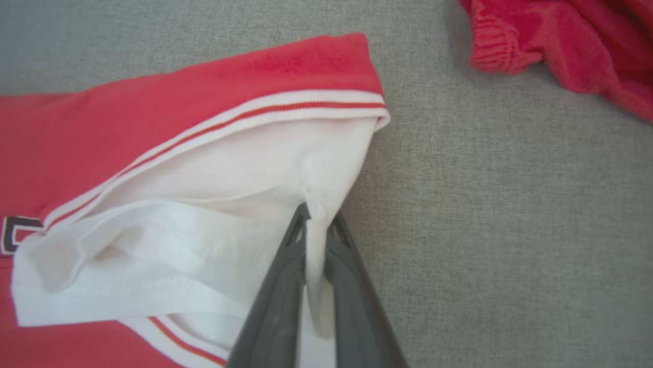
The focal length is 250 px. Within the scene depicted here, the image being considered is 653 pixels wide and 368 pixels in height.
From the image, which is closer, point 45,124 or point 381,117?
point 381,117

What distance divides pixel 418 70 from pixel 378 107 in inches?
1.64

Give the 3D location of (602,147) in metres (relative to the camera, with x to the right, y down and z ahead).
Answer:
(0.133, -0.017, 0.112)

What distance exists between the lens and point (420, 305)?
107 millimetres

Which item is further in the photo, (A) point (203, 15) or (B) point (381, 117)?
(A) point (203, 15)

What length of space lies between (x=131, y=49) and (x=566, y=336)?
10.21 inches

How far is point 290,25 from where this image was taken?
0.13 metres

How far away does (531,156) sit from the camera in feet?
0.37

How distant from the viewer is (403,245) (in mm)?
110

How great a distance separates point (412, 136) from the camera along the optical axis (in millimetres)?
117

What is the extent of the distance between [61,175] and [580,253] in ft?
0.83

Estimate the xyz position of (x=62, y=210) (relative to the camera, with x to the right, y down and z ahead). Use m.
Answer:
(-0.128, 0.013, 0.117)

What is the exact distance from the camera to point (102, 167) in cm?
12.1

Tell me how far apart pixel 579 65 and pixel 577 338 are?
12.1 cm

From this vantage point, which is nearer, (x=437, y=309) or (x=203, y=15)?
(x=437, y=309)

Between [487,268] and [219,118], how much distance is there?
0.437 ft

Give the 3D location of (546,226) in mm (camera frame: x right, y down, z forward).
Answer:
(99, 19, 108)

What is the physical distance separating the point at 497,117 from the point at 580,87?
4.3 centimetres

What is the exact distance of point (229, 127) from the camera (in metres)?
0.10

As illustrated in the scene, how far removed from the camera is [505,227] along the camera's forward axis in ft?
0.36

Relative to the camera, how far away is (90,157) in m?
0.12
